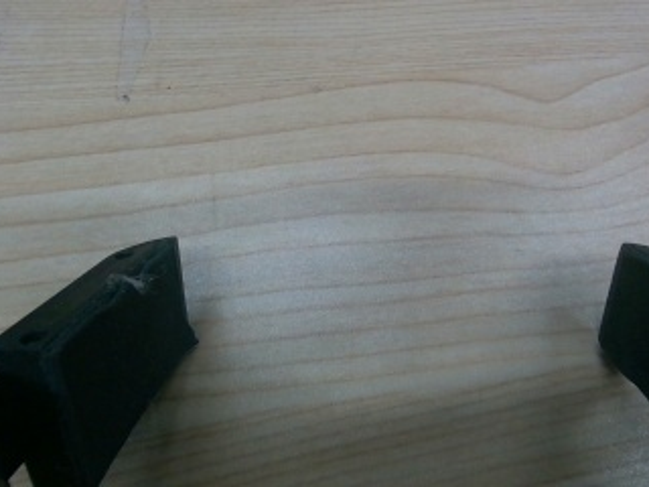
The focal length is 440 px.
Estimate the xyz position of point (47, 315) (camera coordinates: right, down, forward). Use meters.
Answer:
(-0.039, 0.010, 0.065)

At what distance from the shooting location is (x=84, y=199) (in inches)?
4.62

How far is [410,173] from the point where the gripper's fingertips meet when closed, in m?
0.027

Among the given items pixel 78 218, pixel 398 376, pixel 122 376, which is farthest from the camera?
pixel 78 218

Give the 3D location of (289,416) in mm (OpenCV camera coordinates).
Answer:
(-7, 36, 92)

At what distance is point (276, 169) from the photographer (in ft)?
0.388

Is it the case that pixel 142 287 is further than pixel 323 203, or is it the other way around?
pixel 323 203

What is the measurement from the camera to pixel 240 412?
0.306 feet

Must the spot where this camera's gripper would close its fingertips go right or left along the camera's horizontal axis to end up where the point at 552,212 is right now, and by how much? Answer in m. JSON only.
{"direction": "right", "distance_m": 0.041}

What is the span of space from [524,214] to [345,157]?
0.048 meters

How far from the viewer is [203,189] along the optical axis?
0.383 ft

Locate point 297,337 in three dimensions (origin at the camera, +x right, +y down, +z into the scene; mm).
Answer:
(-6, 21, 99)

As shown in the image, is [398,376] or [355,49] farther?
[355,49]

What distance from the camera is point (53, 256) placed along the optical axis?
11.1cm

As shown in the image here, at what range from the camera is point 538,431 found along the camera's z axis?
87mm

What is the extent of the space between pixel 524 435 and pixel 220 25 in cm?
14.3

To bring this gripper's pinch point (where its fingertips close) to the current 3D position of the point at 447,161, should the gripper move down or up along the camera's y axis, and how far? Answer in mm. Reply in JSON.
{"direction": "up", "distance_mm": 30}

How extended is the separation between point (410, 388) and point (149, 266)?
57 millimetres

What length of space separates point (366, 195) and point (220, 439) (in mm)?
65

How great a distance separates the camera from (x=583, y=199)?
4.27 inches

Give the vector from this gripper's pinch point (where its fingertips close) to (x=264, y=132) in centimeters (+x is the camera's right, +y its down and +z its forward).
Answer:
(-3.3, -3.8, 1.1)

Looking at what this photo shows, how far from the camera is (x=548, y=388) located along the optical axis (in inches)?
3.55

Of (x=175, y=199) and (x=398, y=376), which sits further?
(x=175, y=199)

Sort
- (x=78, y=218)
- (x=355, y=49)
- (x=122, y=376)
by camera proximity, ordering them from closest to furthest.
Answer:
(x=122, y=376)
(x=78, y=218)
(x=355, y=49)

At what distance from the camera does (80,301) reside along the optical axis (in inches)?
2.68
